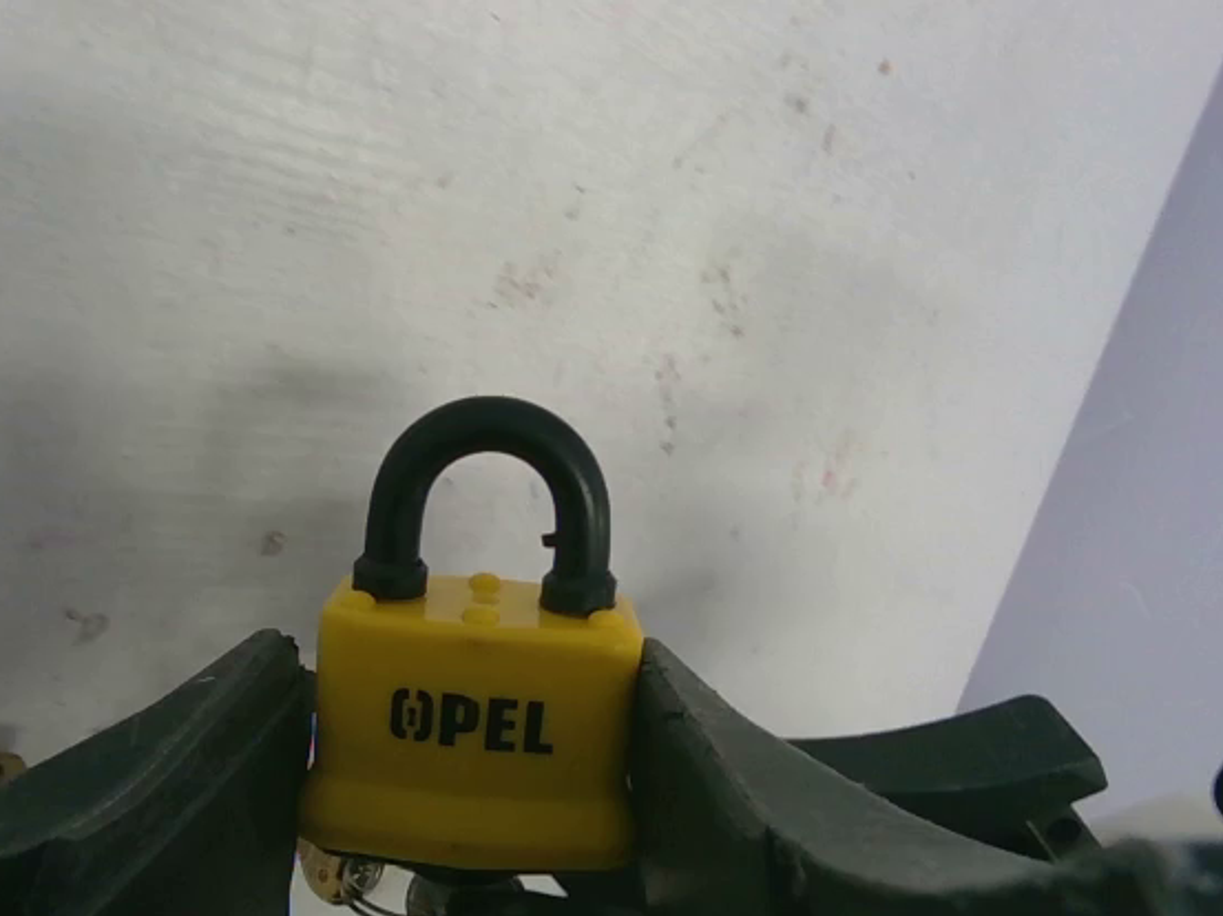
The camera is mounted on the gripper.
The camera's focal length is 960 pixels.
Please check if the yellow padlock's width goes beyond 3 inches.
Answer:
no
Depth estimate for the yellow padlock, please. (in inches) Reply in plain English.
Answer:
4.9 inches, roughly.
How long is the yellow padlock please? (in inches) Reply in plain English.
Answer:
Approximately 2.5 inches.
